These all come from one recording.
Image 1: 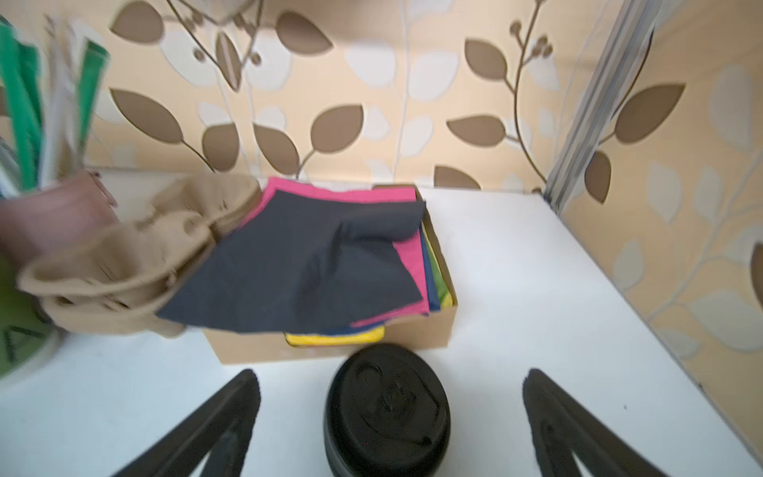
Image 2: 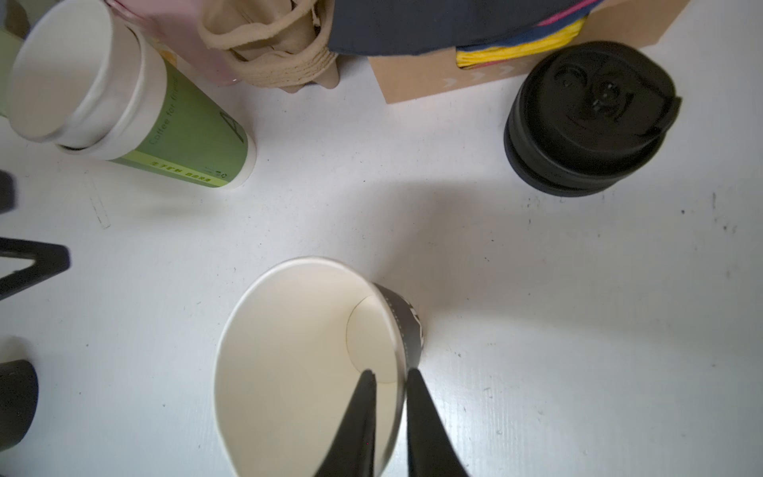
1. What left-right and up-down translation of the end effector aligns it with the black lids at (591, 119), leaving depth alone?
right: 4.7 inches; up: 2.8 inches
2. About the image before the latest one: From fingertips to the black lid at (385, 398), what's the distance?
4.0 inches
